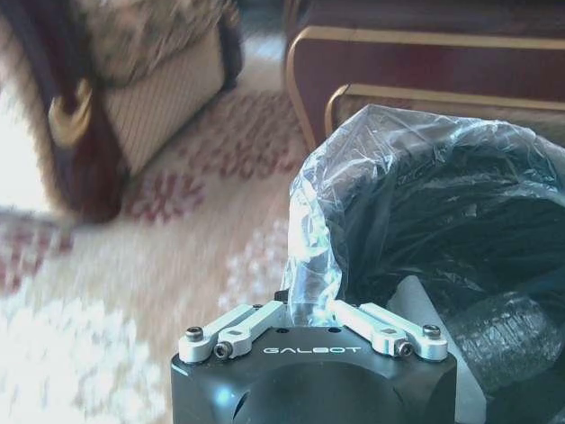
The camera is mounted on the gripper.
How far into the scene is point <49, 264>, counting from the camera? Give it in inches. 30.5 in.
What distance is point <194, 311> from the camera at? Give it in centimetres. 67.6 cm.
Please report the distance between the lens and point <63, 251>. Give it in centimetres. 80.5 cm.
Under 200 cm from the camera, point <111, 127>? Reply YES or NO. YES.
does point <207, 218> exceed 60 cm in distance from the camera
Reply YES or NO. YES.
